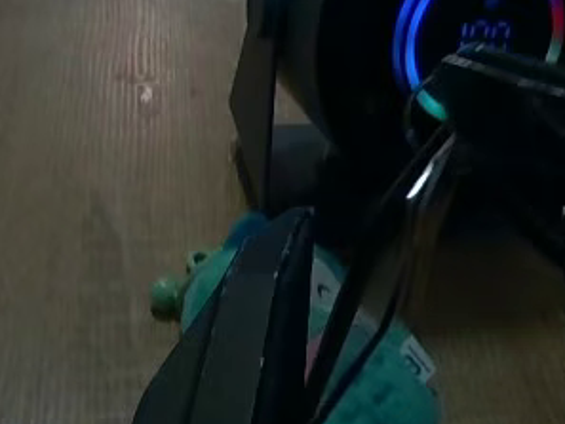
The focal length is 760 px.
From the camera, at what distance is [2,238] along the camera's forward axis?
34.2 centimetres

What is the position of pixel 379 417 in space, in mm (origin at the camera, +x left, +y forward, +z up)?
(-35, 271, -72)

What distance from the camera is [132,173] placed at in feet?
1.245

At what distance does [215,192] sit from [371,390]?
14.2 centimetres

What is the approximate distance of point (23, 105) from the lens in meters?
0.403

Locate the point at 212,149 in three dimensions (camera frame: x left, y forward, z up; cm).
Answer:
(3.5, 40.0, 3.2)

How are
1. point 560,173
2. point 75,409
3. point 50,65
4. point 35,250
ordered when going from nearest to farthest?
point 560,173 → point 75,409 → point 35,250 → point 50,65

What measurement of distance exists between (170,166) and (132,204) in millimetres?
32

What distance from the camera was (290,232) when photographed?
105mm

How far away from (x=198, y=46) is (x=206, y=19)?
0.031 m

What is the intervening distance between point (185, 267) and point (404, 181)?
204 mm

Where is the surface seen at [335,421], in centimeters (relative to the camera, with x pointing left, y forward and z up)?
(-1.9, 26.2, -7.0)

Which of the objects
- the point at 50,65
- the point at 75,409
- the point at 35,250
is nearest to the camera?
the point at 75,409

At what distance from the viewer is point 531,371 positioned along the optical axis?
328mm

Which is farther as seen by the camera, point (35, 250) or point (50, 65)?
point (50, 65)

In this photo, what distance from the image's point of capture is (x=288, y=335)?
8.8 cm

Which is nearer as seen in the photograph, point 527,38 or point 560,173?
point 560,173

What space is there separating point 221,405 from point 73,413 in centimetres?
23.0

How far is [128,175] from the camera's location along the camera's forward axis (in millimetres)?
378

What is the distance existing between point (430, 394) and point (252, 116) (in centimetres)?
14.2

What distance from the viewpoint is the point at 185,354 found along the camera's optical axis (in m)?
0.084

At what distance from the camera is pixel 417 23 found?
0.285m

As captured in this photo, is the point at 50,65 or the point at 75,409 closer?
the point at 75,409
